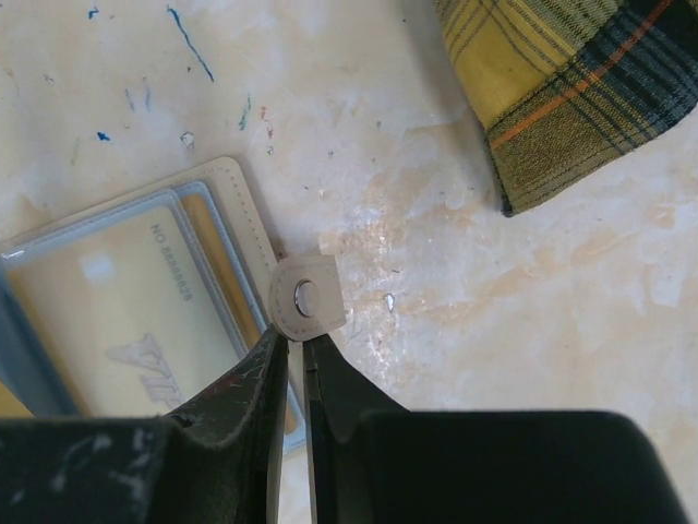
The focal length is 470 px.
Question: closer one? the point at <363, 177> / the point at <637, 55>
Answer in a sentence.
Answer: That's the point at <637, 55>.

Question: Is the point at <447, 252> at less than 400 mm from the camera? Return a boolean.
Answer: True

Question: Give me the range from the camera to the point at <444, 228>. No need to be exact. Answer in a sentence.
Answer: The point at <444, 228> sits about 164 mm away.

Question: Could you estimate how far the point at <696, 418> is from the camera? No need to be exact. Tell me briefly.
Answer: 197 mm, roughly.

